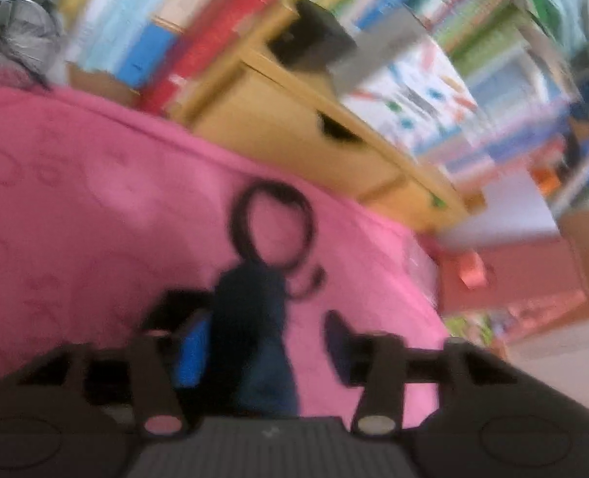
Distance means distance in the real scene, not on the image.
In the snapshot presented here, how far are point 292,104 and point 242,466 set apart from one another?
232 mm

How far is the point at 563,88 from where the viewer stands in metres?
0.347

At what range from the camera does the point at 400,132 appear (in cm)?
32.2

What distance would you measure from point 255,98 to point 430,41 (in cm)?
14.5

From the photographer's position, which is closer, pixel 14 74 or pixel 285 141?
pixel 14 74

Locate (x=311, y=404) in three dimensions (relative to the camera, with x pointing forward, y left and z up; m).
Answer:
(0.235, -0.013, -0.115)

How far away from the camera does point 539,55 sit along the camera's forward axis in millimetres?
306

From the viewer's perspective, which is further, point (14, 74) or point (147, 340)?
point (14, 74)

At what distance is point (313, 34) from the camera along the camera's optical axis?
0.209 metres

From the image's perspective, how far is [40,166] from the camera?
0.156 m

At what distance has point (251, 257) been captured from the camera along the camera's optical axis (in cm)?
24.8

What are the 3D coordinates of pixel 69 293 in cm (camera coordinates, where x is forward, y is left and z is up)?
(14.9, 10.7, -2.7)

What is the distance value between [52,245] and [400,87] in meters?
0.271

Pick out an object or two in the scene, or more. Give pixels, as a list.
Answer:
- cable (273, 223)

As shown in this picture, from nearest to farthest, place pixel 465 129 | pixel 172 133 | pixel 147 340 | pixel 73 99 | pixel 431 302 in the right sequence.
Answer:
pixel 147 340
pixel 73 99
pixel 172 133
pixel 465 129
pixel 431 302

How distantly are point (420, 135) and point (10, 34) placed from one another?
348mm

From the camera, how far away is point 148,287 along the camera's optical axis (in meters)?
0.185

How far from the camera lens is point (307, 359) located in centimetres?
25.3
